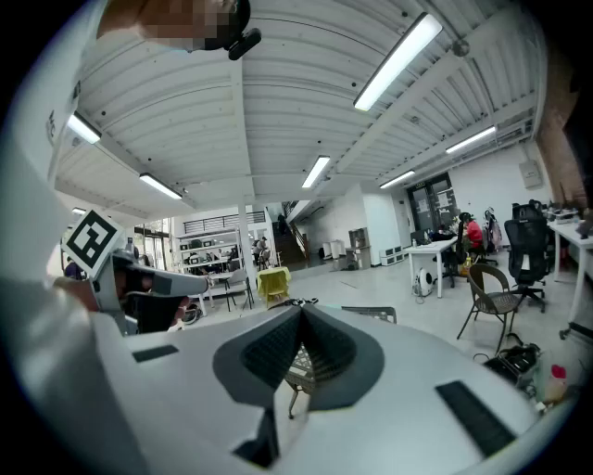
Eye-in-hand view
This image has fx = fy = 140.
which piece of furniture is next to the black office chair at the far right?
a white table
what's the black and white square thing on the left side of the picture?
a fiducial marker tag
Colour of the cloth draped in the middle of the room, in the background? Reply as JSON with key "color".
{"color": "yellow"}
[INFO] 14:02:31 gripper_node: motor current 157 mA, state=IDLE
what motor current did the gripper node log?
157 mA
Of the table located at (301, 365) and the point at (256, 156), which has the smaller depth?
The table located at (301, 365).
